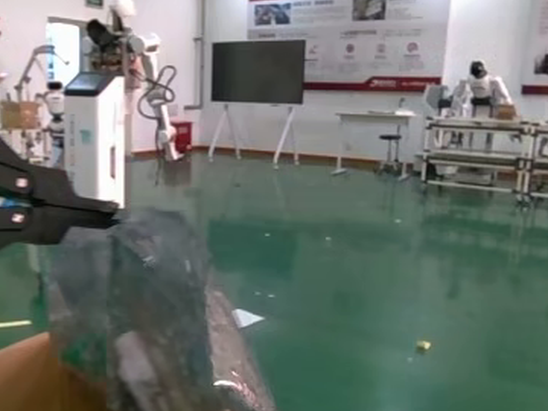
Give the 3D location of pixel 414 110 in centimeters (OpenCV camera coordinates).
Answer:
(151.7, -103.7, 673.2)

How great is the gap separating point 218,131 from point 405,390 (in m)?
5.543

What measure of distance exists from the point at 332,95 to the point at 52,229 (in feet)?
23.054

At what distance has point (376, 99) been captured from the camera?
6930 millimetres

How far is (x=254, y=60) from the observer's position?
23.202ft

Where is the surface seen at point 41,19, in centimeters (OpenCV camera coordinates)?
(-242.0, -195.1, 601.3)

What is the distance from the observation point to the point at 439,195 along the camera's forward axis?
5959mm

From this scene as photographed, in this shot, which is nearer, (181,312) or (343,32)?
(181,312)

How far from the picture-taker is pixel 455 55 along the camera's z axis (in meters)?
6.587

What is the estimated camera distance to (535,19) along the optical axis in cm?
629.4

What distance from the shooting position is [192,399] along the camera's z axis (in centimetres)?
21.8

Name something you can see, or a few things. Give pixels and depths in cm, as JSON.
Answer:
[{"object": "bag", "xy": [143, 318], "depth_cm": 21.7}]

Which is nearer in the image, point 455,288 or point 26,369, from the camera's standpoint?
point 26,369

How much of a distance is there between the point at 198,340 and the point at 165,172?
6.380 metres

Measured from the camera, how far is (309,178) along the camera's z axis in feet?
21.261

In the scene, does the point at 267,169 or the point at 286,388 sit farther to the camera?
the point at 267,169

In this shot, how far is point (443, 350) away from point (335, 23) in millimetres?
5114

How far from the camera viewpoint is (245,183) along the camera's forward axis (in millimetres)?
6151
